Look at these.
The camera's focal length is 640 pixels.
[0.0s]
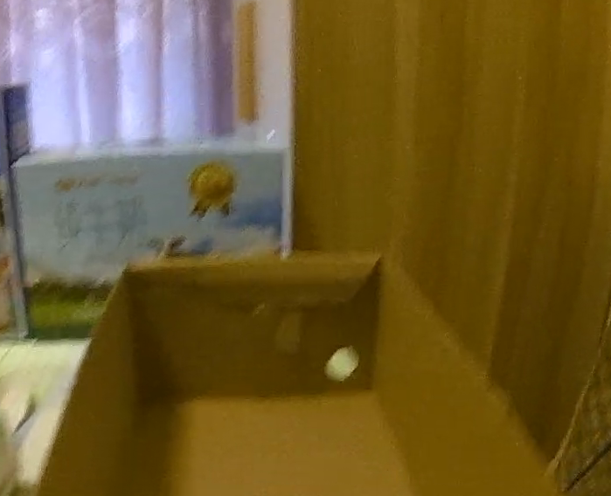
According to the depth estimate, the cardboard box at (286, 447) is 48.8 centimetres from the camera.
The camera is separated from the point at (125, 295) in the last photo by 49.0 centimetres.
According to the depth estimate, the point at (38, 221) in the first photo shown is 62.6 centimetres from the camera.
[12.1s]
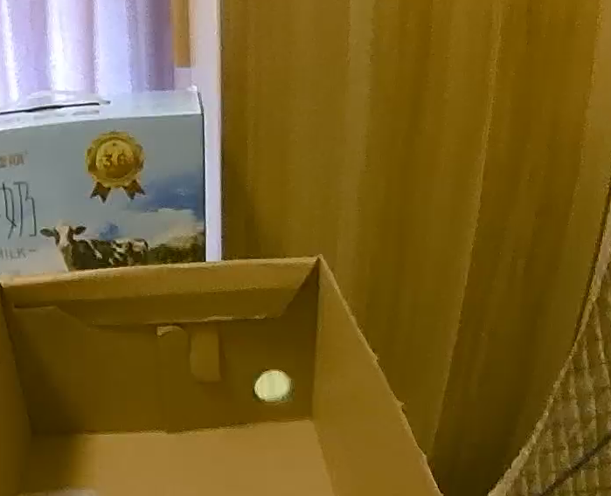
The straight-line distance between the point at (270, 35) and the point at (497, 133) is 27.9 centimetres.
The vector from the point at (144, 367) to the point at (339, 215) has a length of 35.4 centimetres.
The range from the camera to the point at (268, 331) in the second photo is 42.6 centimetres.
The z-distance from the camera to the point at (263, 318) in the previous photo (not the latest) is 53.1 centimetres.
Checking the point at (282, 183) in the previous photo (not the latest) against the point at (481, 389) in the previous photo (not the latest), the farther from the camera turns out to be the point at (282, 183) in the previous photo (not the latest).
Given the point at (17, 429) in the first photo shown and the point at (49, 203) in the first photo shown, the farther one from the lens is the point at (49, 203) in the first photo shown.
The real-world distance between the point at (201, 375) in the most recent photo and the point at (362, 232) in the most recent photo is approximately 35.2 centimetres.
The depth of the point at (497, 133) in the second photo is 73.0 centimetres.
